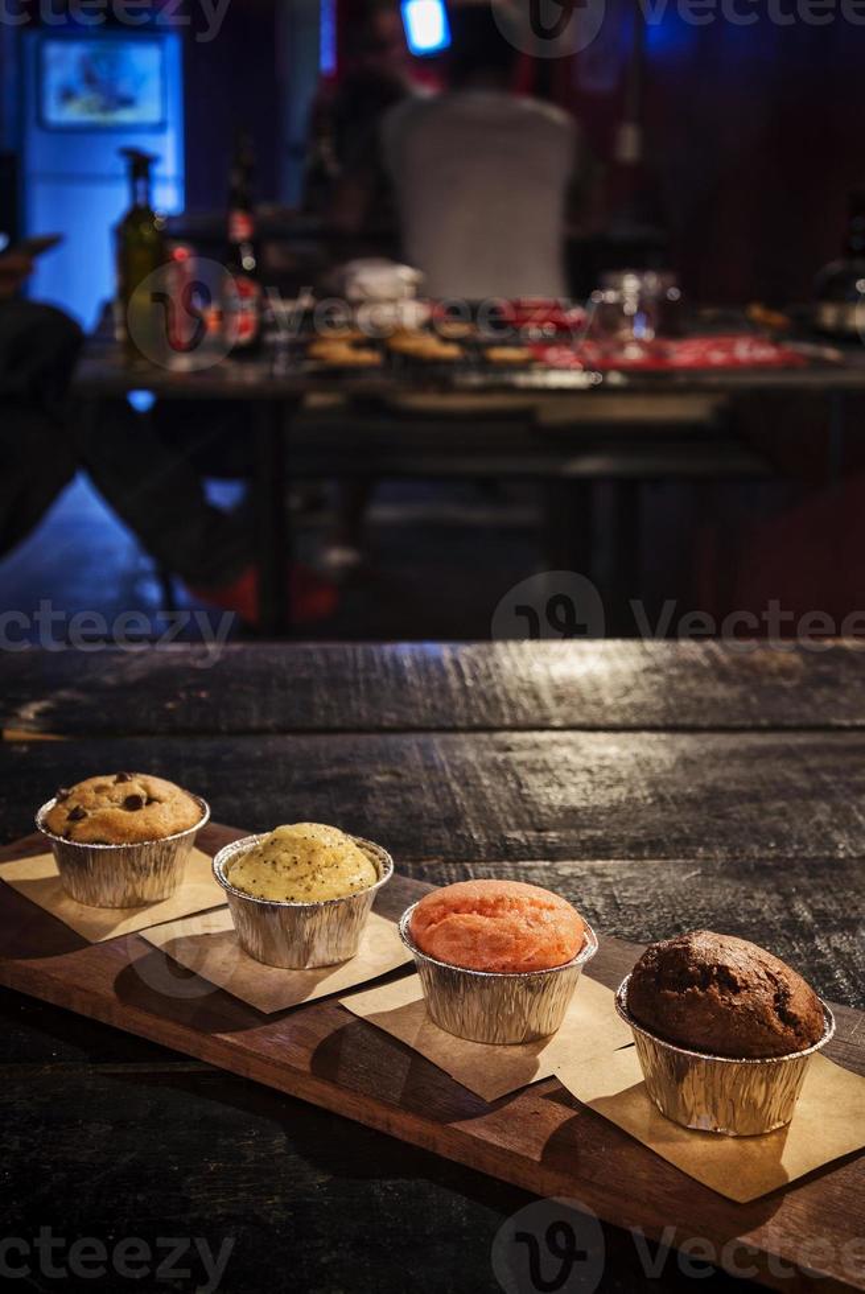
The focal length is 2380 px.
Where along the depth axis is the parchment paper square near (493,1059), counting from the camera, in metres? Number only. 0.842
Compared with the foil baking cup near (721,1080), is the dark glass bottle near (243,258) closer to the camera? no
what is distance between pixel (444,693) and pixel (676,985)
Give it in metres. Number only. 0.498
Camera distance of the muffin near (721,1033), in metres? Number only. 0.806
